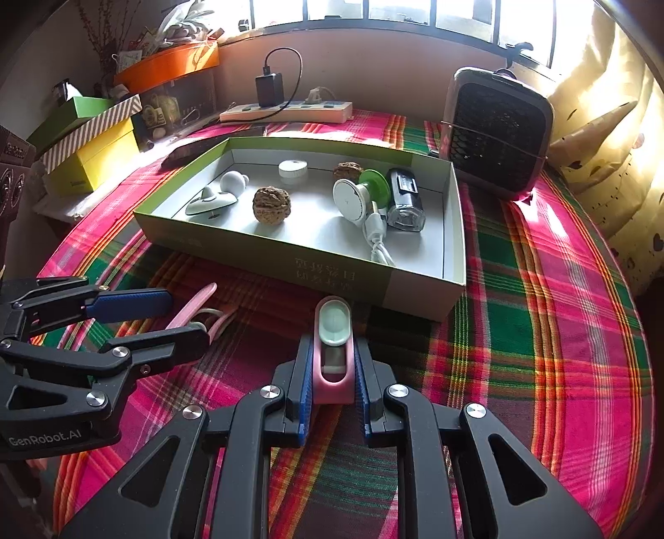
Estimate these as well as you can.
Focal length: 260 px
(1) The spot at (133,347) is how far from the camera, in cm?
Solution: 8.0 centimeters.
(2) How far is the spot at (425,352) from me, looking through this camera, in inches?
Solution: 5.0 inches.
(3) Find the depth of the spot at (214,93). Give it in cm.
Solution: 50.3 centimeters.
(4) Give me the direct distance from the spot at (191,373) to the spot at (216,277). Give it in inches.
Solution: 2.7 inches.
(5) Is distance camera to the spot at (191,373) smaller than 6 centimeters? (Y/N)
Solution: N.
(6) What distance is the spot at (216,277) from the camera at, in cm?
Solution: 16.1 centimeters.
